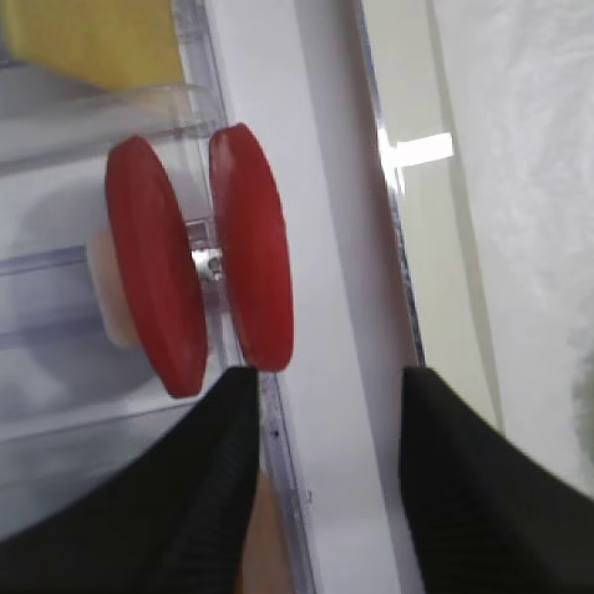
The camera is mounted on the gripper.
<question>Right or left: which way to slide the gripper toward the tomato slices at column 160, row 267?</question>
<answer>left</answer>
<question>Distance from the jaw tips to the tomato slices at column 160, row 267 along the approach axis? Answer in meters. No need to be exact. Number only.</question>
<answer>0.07</answer>
